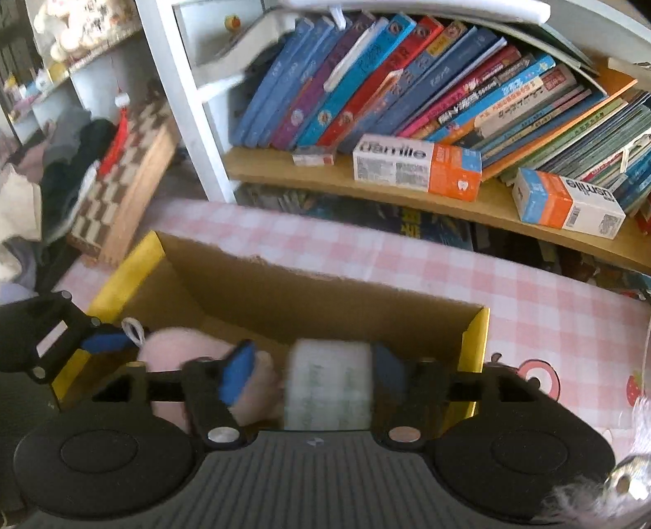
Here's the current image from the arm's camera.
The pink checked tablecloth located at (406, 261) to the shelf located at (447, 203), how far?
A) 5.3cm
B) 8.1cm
B

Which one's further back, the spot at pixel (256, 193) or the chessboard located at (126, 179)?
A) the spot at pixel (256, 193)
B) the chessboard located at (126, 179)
A

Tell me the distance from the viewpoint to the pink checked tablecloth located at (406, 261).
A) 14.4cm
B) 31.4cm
B

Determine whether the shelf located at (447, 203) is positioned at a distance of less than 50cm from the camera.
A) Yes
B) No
A

